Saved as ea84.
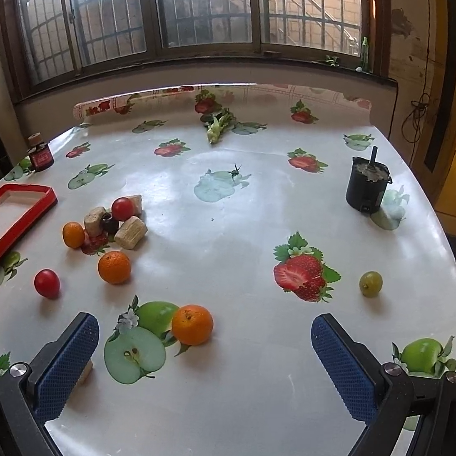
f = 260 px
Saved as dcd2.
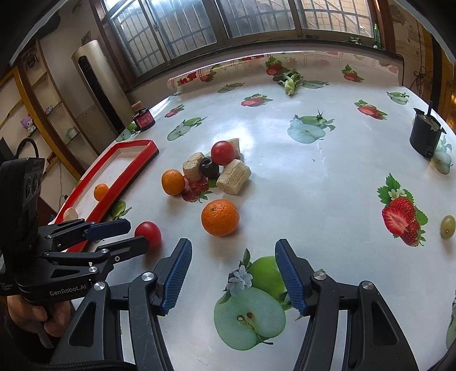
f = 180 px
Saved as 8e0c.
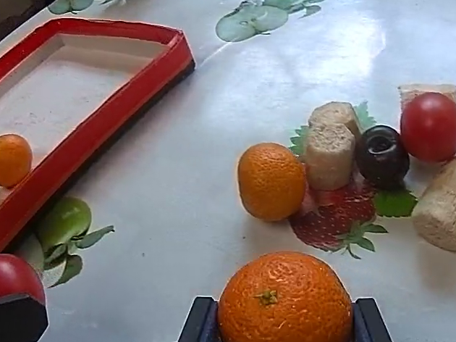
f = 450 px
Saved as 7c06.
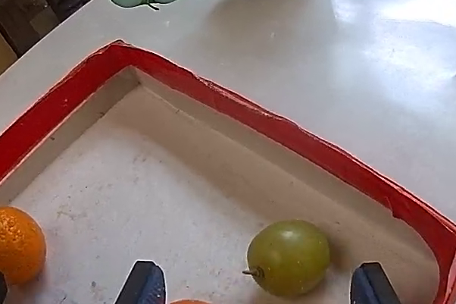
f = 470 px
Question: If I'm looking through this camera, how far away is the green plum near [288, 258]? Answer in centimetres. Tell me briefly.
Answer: Its depth is about 14.6 centimeters.

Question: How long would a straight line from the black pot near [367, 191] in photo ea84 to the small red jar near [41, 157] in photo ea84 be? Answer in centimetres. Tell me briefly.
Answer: Looks like 66.7 centimeters.

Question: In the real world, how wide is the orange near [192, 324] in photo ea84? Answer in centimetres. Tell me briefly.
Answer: Somewhere near 3.6 centimeters.

